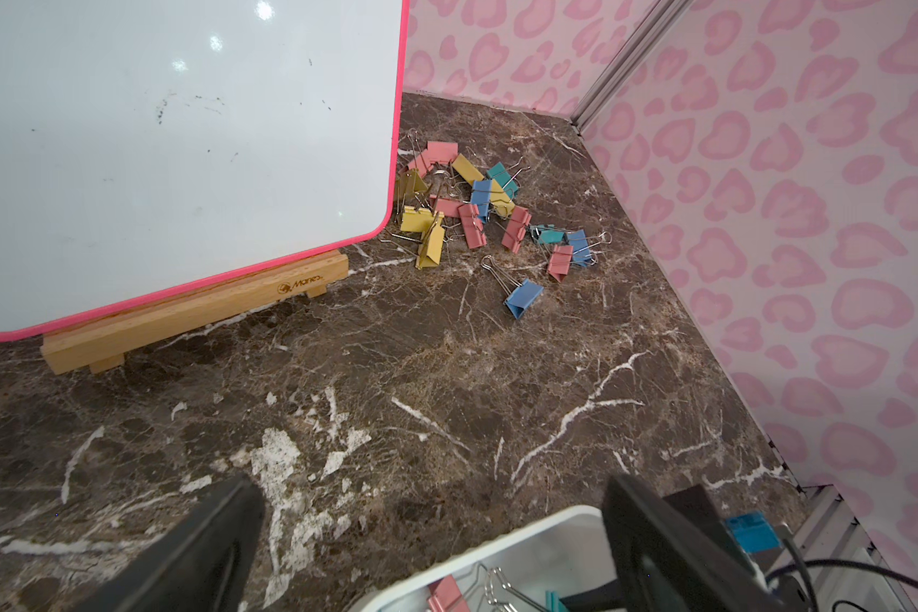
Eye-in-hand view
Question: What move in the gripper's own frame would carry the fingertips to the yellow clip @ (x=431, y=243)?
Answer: The TCP reaches the yellow clip @ (x=431, y=243) after a tool-frame translation of 0.1in left, 2.1in down and 12.4in forward.

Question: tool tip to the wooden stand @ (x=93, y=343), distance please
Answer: From the end effector fingertips to the wooden stand it is 9.2in.

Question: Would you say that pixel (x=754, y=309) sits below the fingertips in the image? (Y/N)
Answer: N.

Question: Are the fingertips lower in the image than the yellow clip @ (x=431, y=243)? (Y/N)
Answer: Y.

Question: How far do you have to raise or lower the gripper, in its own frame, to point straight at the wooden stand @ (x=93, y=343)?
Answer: The up/down offset of the wooden stand @ (x=93, y=343) from the tool axis, in the gripper frame, is 1.4in down.

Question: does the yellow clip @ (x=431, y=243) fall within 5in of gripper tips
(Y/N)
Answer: N

